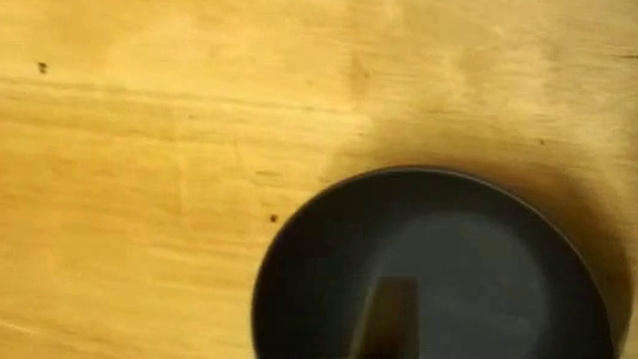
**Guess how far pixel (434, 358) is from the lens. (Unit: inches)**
18.5 in

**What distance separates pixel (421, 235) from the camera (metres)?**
0.456 m

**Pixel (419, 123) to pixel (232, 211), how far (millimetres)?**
120 mm

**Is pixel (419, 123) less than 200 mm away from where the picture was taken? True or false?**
False

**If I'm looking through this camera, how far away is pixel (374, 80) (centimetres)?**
45.3 cm

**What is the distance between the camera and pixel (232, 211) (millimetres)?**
504 mm

